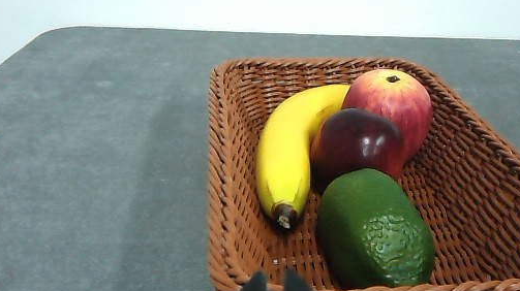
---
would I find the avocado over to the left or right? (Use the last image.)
Right

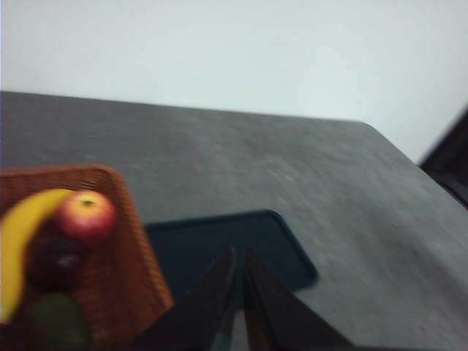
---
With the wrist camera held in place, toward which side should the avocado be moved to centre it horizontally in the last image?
Right

